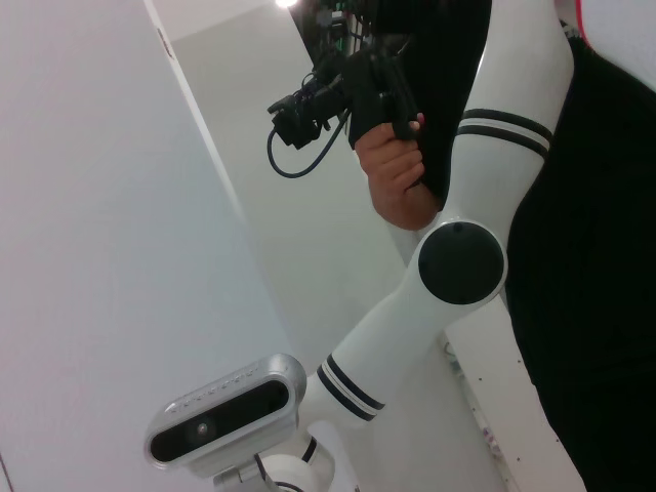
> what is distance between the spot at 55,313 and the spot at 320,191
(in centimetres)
132.9
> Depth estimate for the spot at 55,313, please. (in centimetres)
80.2
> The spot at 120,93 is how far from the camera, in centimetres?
86.2
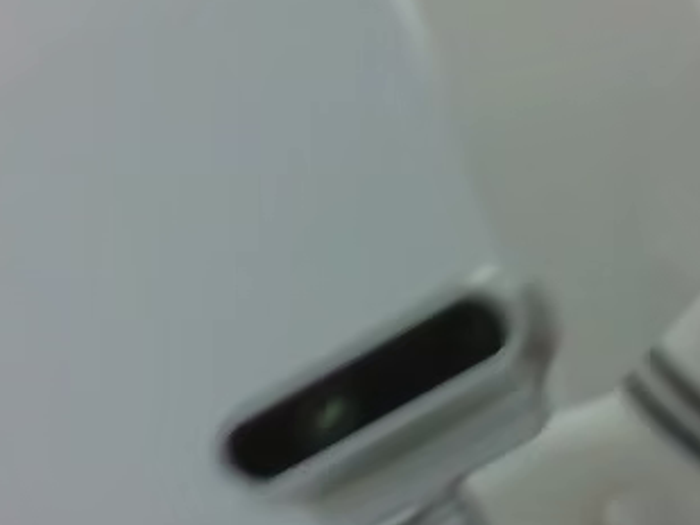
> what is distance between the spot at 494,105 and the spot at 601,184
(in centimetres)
19.0
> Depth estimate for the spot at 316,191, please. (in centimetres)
81.2
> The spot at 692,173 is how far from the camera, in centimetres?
195.6
